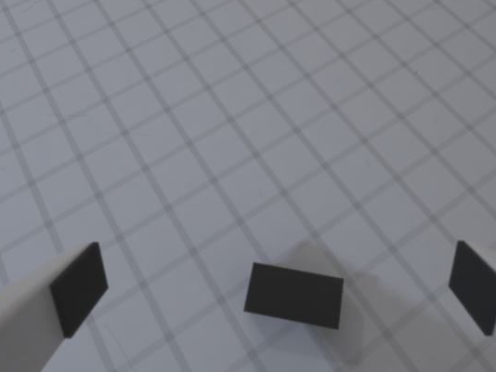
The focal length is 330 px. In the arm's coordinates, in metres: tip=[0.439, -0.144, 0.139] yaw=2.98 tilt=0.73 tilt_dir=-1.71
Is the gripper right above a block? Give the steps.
Block: at (294, 296)
Where the gripper would land if lowered straight down: (280, 277)
Offset right in the picture ≈ 0.006 m
Offset up in the picture ≈ -0.008 m
Picture right, in the arm's axes = (cos(yaw), sin(yaw)) = (cos(2.98), sin(2.98)) = (-0.987, 0.161)
Picture up, in the arm's axes = (-sin(yaw), cos(yaw)) = (-0.161, -0.987)
Move = offset right · picture right + offset up · picture up = 0.006 · (-0.987, 0.161) + (-0.008) · (-0.161, -0.987) = (-0.005, 0.009) m
Goal = tip + move = (0.439, -0.144) + (-0.005, 0.009) = (0.434, -0.135) m
Length of the move = √((-0.005)² + 0.009²) = 0.010 m
Lined up (within 0.02 m)? 0.010 < 0.02, so yes
